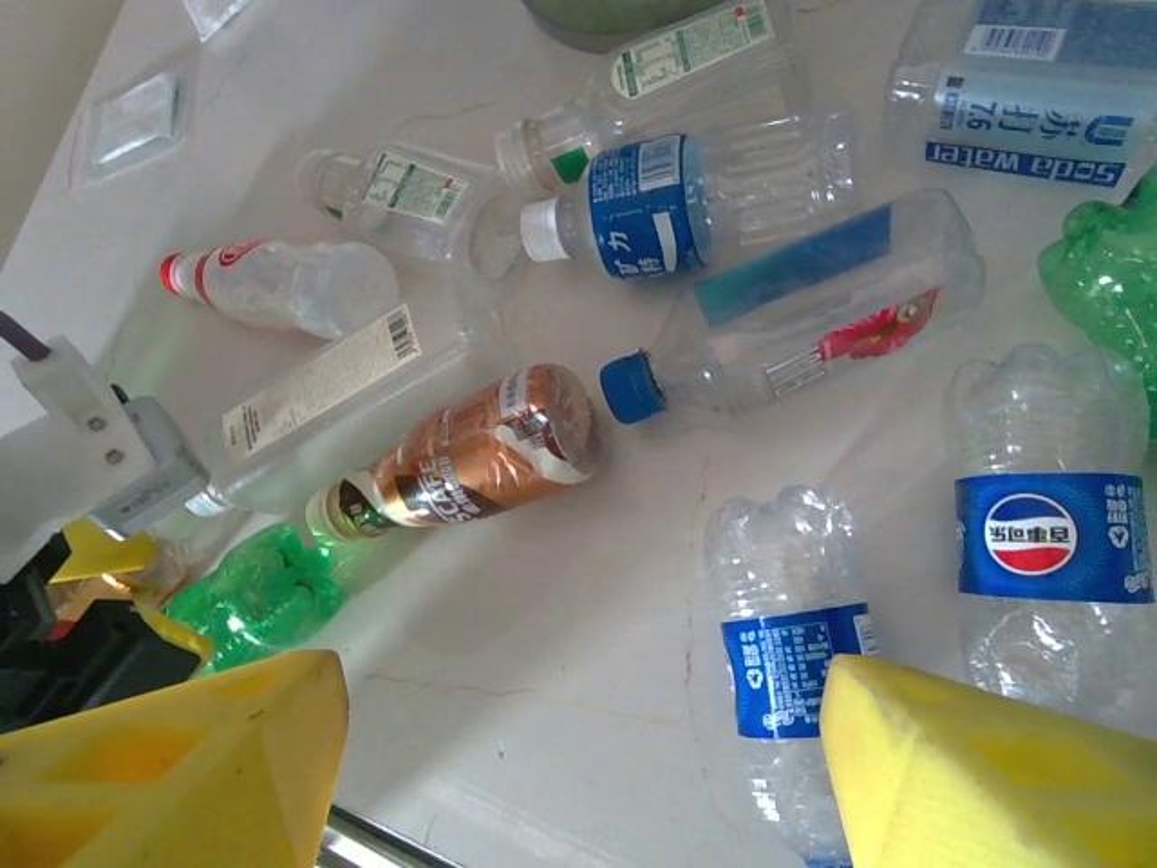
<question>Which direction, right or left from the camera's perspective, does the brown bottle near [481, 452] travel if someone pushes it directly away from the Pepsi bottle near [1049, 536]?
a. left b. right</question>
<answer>a</answer>
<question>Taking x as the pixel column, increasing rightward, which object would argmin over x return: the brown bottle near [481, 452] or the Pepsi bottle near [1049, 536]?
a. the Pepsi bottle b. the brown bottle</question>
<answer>b</answer>
